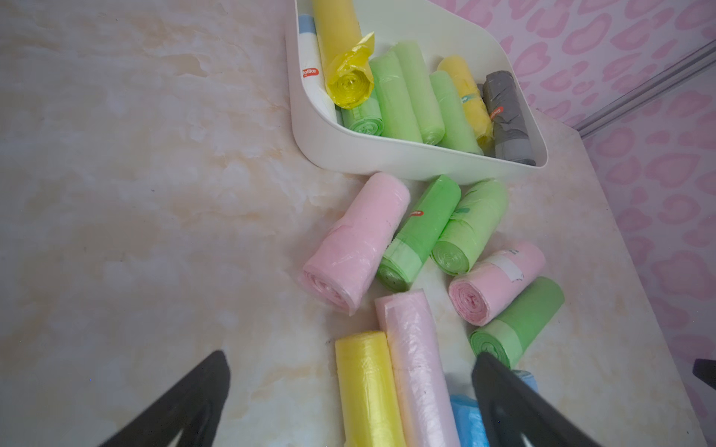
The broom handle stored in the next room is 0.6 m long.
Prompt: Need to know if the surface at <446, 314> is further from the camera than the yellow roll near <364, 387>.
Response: yes

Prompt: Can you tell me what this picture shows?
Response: It shows colourful rolls that look like plastic bags, some in a white container and others lying on a beige surface, with the dark tips of a gripper at the bottom edge.

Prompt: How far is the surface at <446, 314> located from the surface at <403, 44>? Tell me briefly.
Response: Roughly 34.3 cm in a straight line.

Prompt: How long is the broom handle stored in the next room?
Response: The broom handle is 0.6 m long.

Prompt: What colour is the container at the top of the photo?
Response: The container is white.

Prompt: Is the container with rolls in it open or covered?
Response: It is open at the top.

